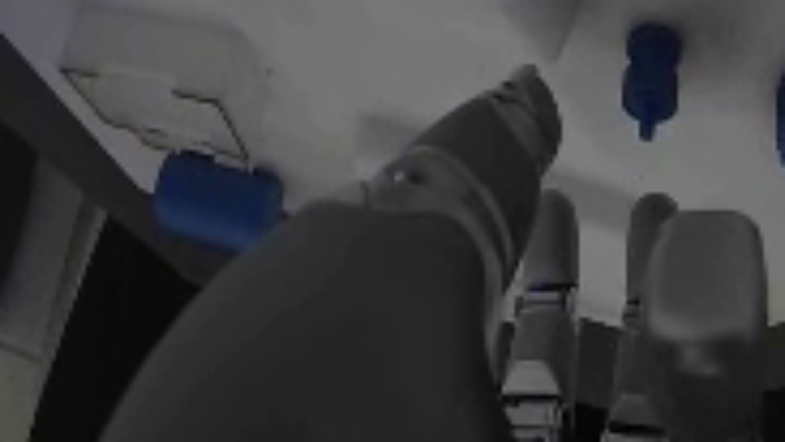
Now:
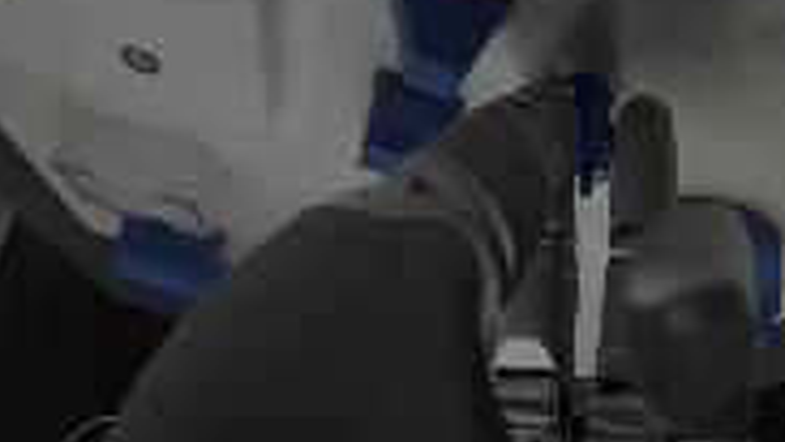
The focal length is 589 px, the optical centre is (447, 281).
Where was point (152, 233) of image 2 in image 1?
[192, 173]
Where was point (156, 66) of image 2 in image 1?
out of view
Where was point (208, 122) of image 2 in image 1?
out of view
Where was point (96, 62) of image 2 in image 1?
out of view
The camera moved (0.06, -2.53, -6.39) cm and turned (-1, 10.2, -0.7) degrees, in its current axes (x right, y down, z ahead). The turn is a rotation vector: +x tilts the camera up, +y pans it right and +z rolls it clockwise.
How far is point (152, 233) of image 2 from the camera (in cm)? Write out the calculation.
Same point in image 1: (192, 173)
Lens distortion: too large to triangulate
Estimated depth ~ 30.1 cm
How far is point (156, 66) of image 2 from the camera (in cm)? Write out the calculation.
Same point in image 1: out of view, so can't triangulate
Estimated depth ~ 15.8 cm
